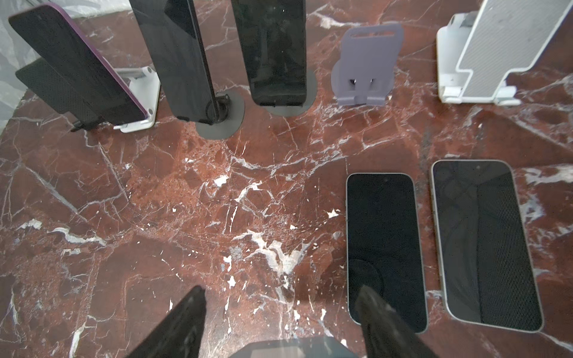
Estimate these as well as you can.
Which image direction, right or left, takes a centred tool away from the flat phone? Answer: Left.
After the wrist spins the camera 180 degrees about its viewing axis, where does the flat phone appear, left or right? Answer: Left.
